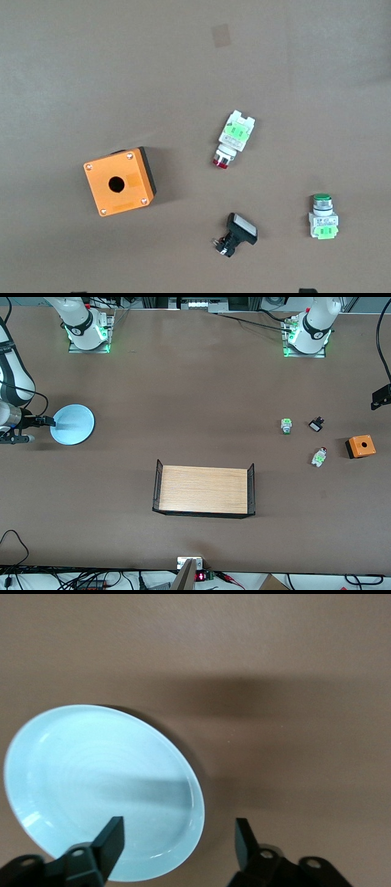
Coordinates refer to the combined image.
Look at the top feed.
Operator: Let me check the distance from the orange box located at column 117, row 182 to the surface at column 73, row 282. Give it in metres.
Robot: 0.209 m
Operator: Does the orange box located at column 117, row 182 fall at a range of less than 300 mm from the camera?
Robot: No
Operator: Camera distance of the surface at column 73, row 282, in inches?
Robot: 22.5 in
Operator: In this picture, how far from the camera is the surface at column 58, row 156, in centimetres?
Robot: 54.6 cm
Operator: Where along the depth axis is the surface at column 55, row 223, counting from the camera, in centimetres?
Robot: 56.0 cm
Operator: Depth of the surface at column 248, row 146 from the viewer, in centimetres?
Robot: 52.8 cm
